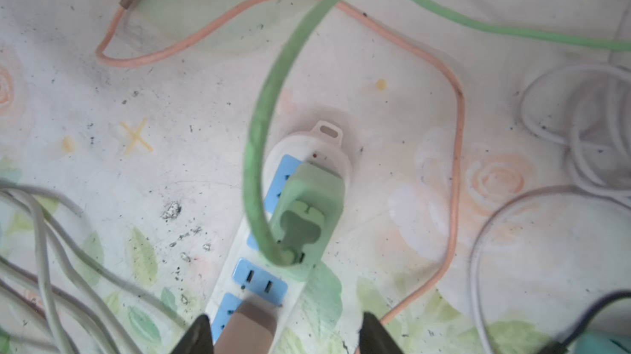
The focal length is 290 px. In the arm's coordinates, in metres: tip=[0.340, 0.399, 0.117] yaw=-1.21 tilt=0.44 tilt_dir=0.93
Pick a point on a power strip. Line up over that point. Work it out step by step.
Power strip: at (252, 280)
Going straight down, the gripper lands at: (319, 230)
Error right in the image ≈ -0.037 m
Error up in the image ≈ -0.022 m
Image right, in the arm's axes = (cos(yaw), sin(yaw)) = (cos(-1.21), sin(-1.21)) = (0.353, -0.936)
Image up, in the arm's axes = (-sin(yaw), cos(yaw)) = (0.936, 0.353)
Move = error right × image right + error up × image up = -0.037 × (0.353, -0.936) + (-0.022) × (0.936, 0.353) = (-0.034, 0.027) m
Target = tip + move = (0.340, 0.399) + (-0.034, 0.027) = (0.306, 0.426) m
Distance to move = √((-0.034)² + 0.027²) = 0.043 m
Already lined up (within 0.02 m)? 0.043 ≥ 0.02, so no
